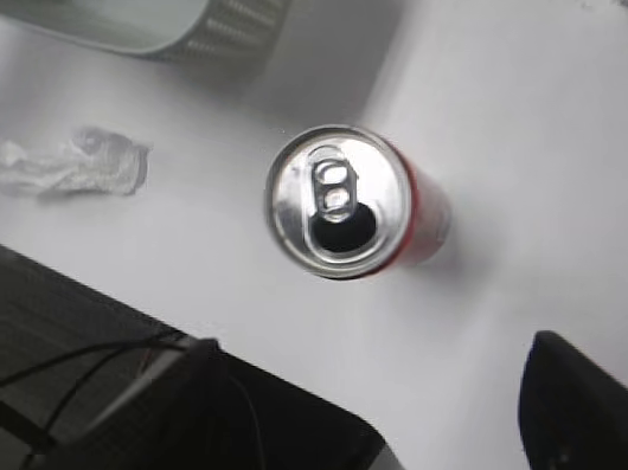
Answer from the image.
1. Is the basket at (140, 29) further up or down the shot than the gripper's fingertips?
up
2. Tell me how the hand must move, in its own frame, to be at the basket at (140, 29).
left 0.140 m, up 0.055 m and forward 0.293 m
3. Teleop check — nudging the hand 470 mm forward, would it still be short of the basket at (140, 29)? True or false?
false
